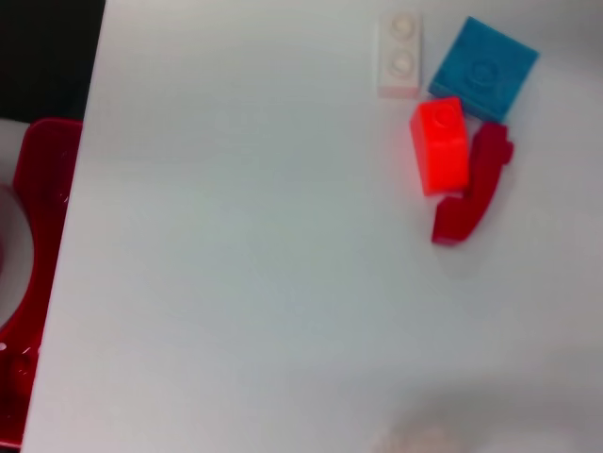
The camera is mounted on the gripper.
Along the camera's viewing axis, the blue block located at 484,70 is 23 cm out.
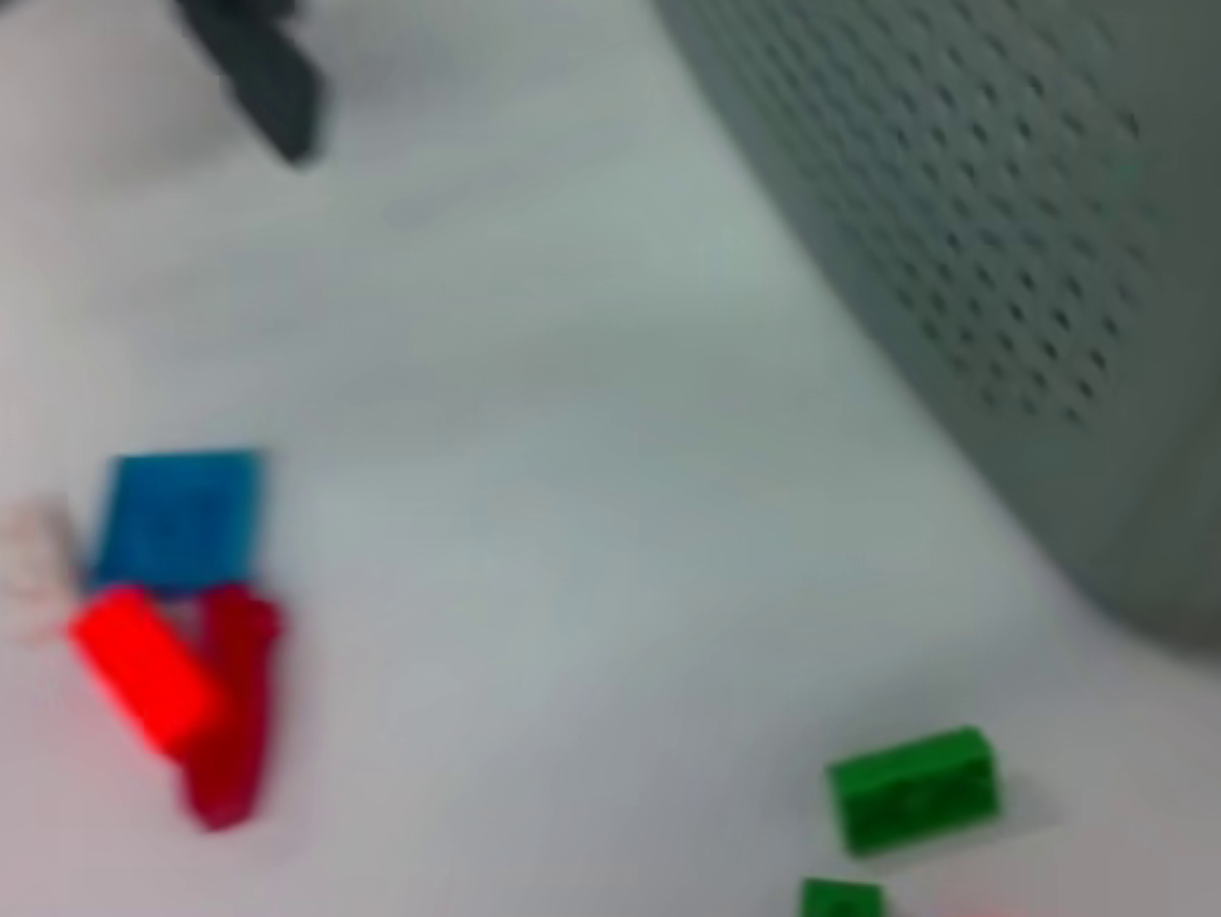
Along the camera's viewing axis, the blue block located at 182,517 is 32 cm out.
